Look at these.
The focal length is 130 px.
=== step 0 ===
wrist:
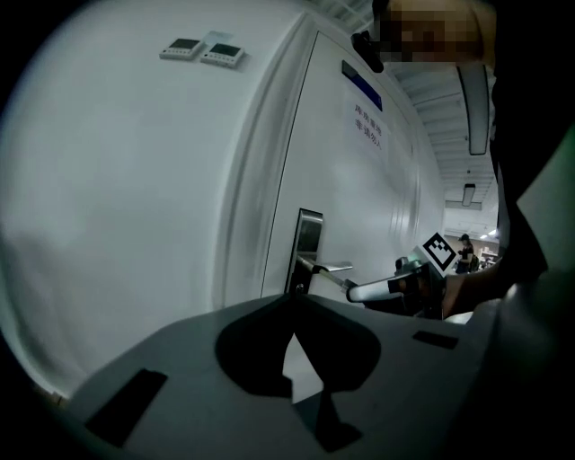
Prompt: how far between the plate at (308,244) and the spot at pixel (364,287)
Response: 17.3 cm

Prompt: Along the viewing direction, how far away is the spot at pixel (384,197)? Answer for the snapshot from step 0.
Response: 50.4 cm

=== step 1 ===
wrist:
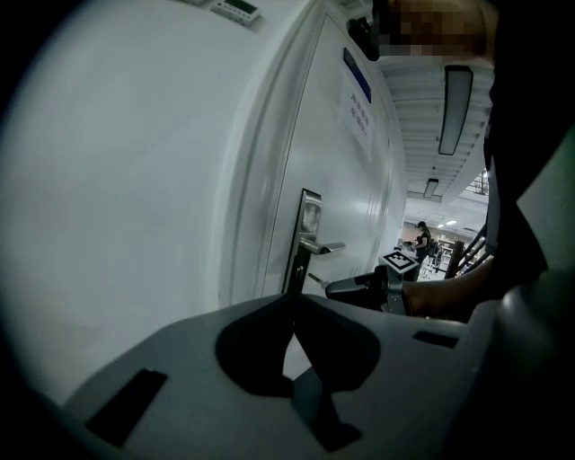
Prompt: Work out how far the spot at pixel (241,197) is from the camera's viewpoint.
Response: 18.1 cm

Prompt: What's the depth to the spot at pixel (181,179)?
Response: 14.2 cm

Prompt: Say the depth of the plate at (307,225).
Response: 32.2 cm

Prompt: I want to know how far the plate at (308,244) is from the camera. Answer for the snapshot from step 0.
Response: 33.0 cm

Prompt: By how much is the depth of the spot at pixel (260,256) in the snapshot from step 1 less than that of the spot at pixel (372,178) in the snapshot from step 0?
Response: 19.3 cm

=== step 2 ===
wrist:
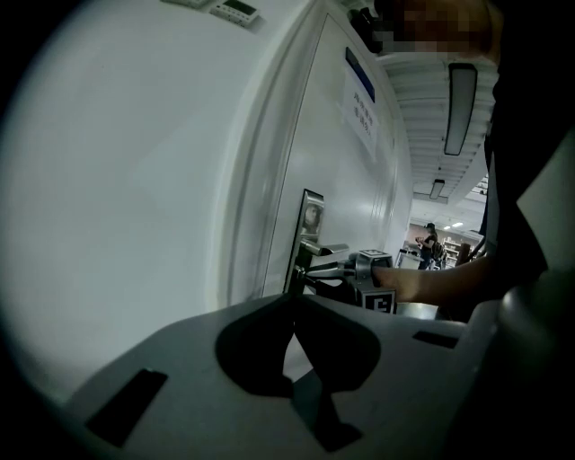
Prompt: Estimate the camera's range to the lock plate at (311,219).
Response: 31.7 cm

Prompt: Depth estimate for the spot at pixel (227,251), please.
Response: 18.3 cm

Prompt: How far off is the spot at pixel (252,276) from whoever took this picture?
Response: 24.0 cm

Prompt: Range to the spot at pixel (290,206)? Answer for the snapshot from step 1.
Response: 28.9 cm

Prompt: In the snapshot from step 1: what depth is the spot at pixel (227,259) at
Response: 18.5 cm

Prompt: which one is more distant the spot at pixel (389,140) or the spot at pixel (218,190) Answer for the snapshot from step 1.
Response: the spot at pixel (389,140)

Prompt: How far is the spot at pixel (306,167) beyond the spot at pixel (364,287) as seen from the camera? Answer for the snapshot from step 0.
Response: 13.8 cm

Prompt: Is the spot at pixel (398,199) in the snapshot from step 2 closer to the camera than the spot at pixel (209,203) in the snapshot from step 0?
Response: no

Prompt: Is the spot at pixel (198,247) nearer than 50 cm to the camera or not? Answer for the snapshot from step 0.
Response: yes

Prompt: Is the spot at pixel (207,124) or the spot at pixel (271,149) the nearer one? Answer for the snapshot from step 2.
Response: the spot at pixel (207,124)

